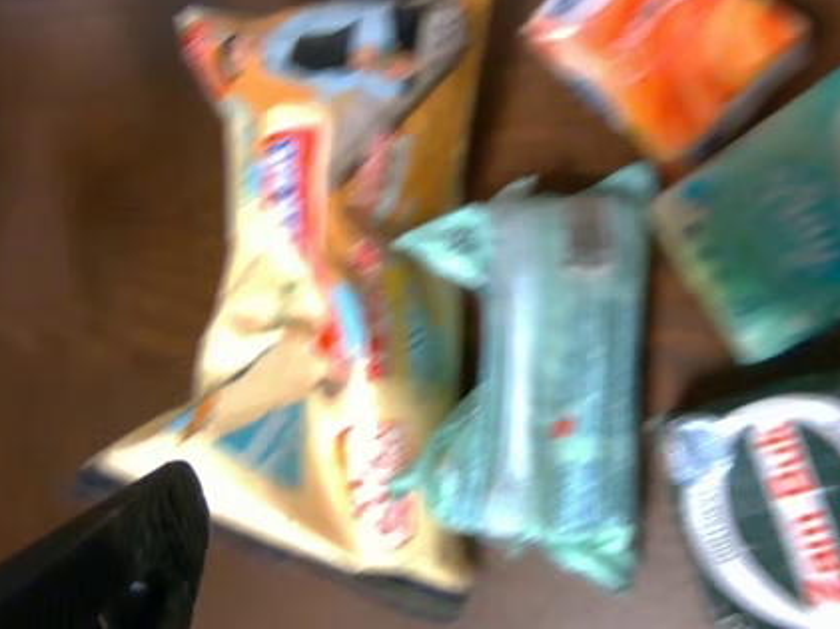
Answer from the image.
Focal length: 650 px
Where along the depth axis is the yellow snack bag located at [338, 78], counting from the camera?

7.8 inches

how far left right up down to get on the yellow snack bag located at [338, 78]

Left by 2.2 inches; up by 1.6 inches

How far apart are the jaw tips and the packet located at [525, 472]?

3.3 inches

In the photo, does the dark green pack located at [765, 452] appear to the left of the hand? Return a boolean.

False

How much farther forward along the tool axis is the dark green pack located at [765, 452] than the fingertips?

2.2 inches

